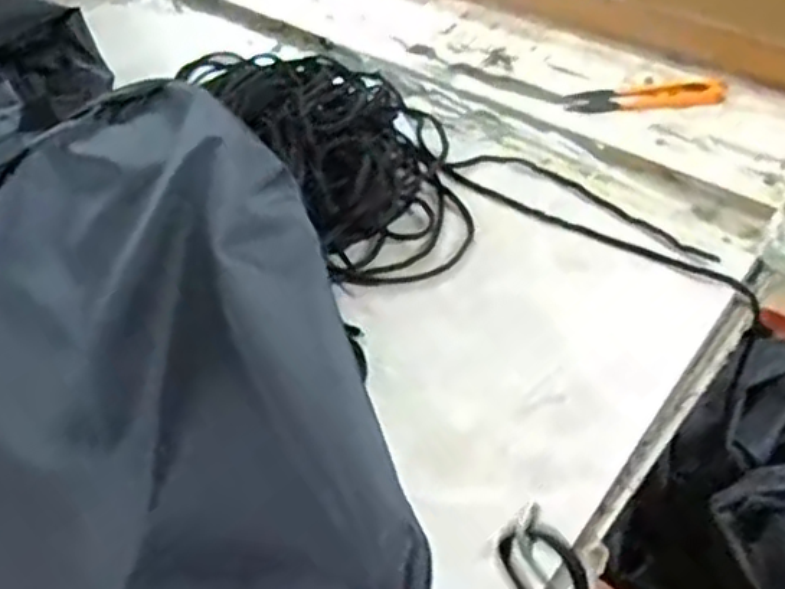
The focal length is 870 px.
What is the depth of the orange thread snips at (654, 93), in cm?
57.9
